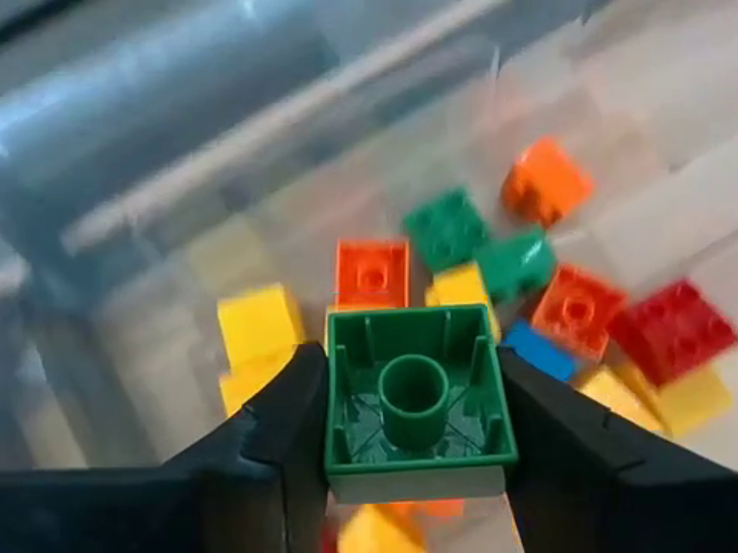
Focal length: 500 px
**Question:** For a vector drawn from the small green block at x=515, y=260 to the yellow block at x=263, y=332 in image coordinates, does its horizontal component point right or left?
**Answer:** Left.

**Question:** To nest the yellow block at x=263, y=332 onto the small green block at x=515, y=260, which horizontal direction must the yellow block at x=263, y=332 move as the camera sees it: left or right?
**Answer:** Right.

